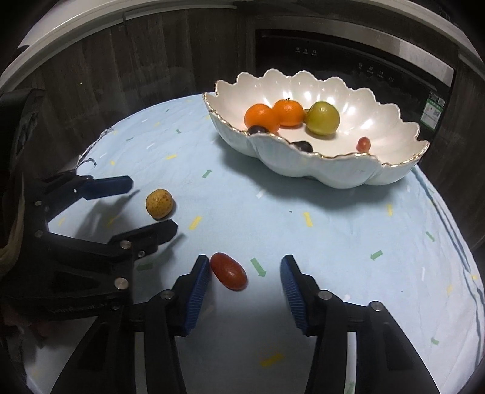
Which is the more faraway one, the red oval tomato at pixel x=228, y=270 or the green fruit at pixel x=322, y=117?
The green fruit lies farther out.

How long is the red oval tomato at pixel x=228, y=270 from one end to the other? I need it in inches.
Roughly 1.2 inches.

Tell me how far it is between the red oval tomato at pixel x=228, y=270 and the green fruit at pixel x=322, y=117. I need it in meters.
Roughly 0.202 meters.

